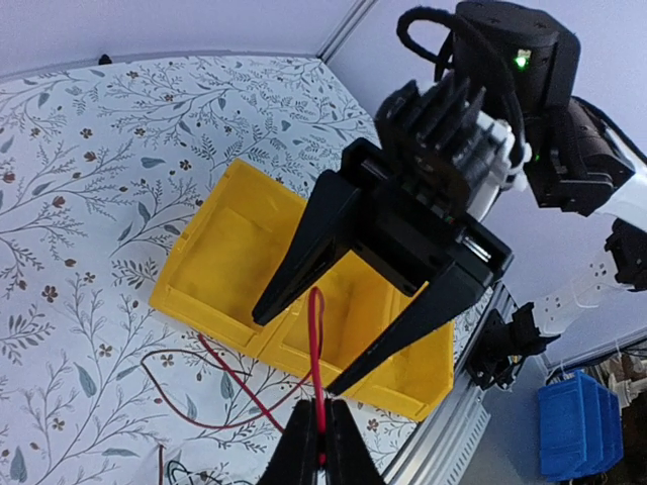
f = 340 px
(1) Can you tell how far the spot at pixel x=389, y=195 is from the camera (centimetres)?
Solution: From where the picture was taken, the spot at pixel x=389, y=195 is about 15.6 centimetres away.
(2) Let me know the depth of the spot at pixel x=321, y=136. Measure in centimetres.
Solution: The distance from the camera to the spot at pixel x=321, y=136 is 62.1 centimetres.
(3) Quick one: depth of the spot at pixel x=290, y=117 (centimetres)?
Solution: By my estimate, the spot at pixel x=290, y=117 is 59.6 centimetres from the camera.
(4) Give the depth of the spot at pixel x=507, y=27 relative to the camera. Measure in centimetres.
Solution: The range from the camera to the spot at pixel x=507, y=27 is 12.7 centimetres.
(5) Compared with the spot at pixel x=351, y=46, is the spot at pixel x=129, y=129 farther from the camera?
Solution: no
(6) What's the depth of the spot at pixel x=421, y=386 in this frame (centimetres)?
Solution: Measured from the camera, the spot at pixel x=421, y=386 is 42.1 centimetres away.
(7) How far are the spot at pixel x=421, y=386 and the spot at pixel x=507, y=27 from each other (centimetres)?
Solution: Going straight from the spot at pixel x=421, y=386 to the spot at pixel x=507, y=27 covers 42.3 centimetres.
